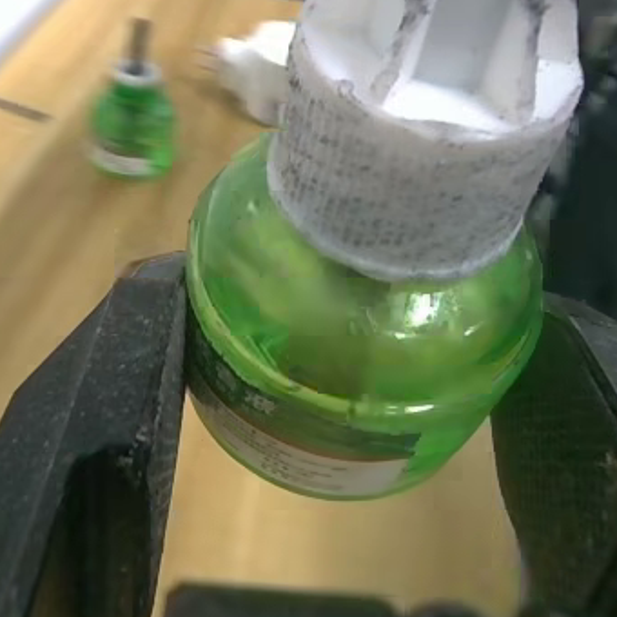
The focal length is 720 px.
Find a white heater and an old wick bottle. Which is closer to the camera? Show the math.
White heater: pixel (253, 66), depth ≈ 41.6 cm
Old wick bottle: pixel (135, 118), depth ≈ 34.6 cm
Depths: 34.6 < 41.6
Closer to the camera: old wick bottle
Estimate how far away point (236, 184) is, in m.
0.073
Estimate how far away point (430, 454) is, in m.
0.076
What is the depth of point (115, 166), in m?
0.362
